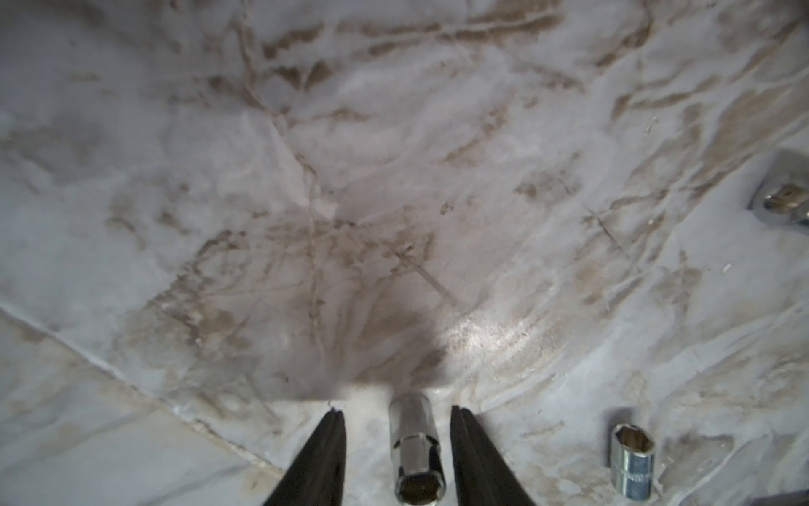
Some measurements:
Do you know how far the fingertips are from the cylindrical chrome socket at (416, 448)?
9 millimetres
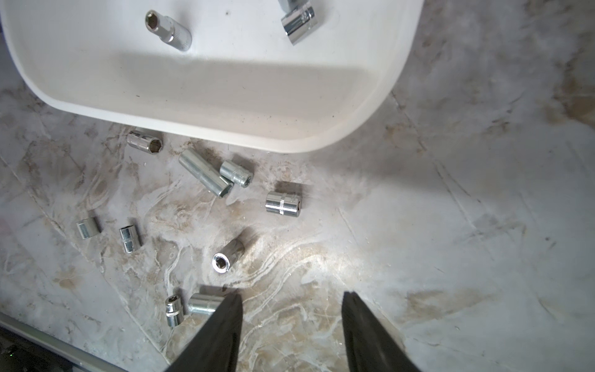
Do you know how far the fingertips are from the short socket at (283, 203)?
76 millimetres
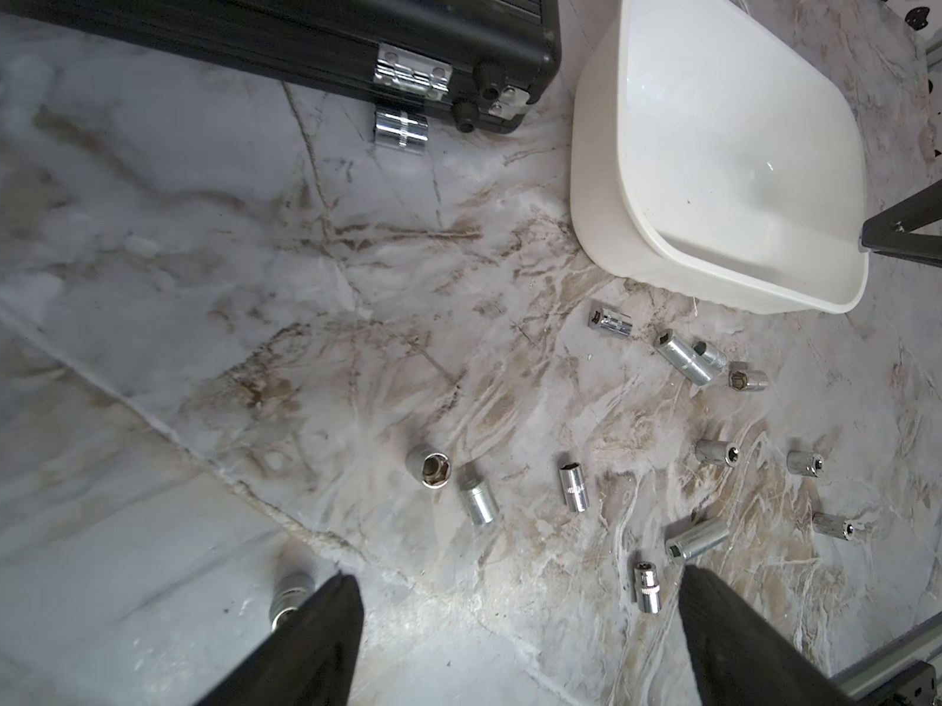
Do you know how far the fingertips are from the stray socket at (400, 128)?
203 millimetres
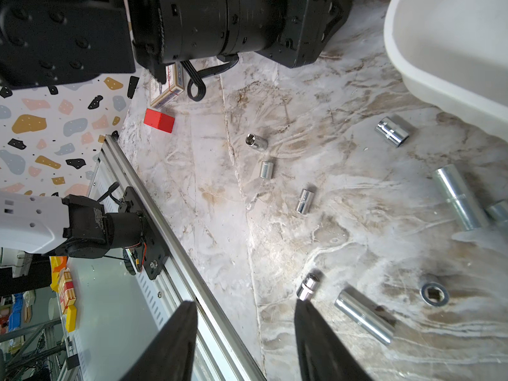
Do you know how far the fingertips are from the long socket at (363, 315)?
150 millimetres
